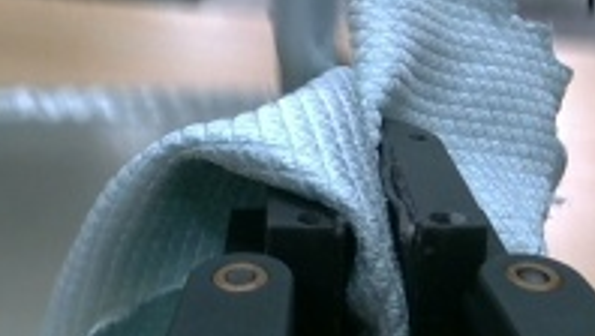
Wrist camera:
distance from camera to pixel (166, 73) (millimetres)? 460 mm.
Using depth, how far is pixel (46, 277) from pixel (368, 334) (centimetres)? 24 cm.
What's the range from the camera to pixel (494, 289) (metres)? 0.07 m.
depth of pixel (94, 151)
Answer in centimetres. 38 cm.
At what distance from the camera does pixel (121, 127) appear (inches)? 16 in.
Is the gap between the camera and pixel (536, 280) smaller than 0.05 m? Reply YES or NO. NO.
